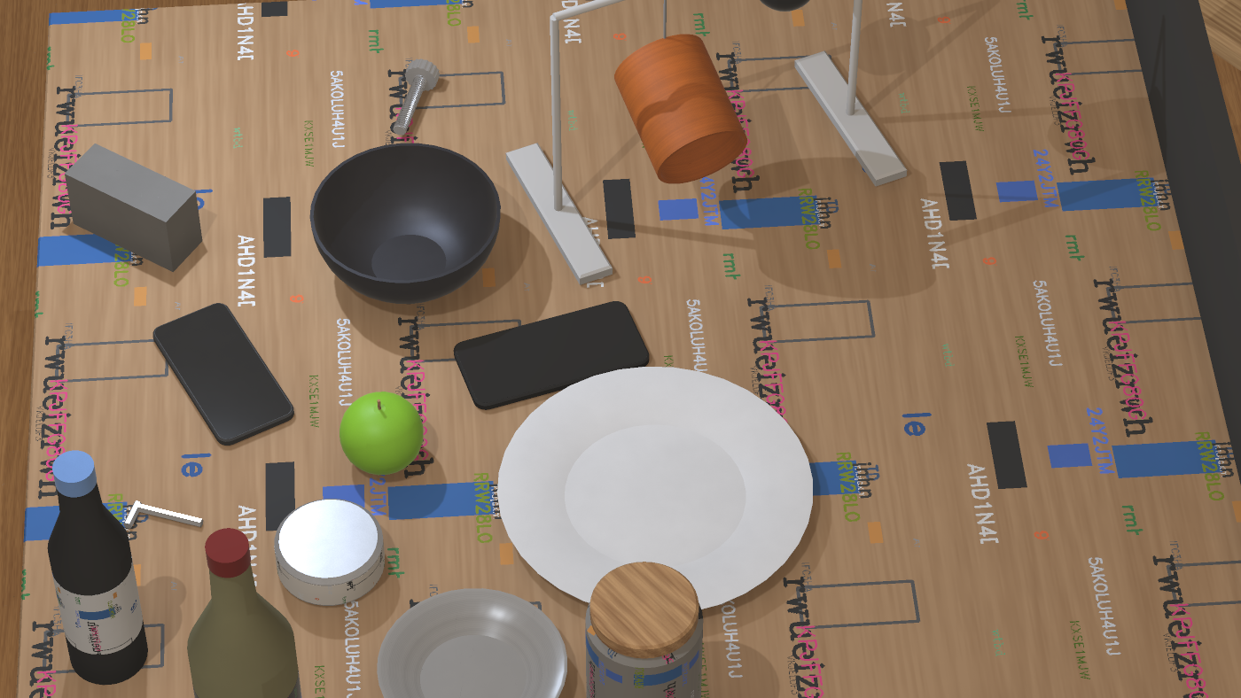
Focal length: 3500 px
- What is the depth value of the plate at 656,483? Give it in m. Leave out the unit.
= 2.80
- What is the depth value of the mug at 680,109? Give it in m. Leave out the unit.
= 2.86
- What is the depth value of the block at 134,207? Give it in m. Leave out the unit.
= 2.92
